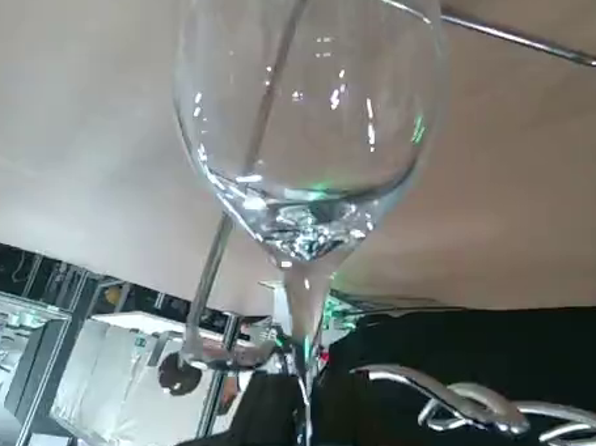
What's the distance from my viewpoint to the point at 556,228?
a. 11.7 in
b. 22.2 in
b
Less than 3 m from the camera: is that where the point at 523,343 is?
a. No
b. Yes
b
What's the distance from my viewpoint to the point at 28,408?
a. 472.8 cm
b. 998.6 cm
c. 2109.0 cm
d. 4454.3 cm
a
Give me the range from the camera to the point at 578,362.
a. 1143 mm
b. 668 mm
a
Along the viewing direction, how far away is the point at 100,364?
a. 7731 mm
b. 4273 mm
b
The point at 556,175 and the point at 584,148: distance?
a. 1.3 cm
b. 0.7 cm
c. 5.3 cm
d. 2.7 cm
c
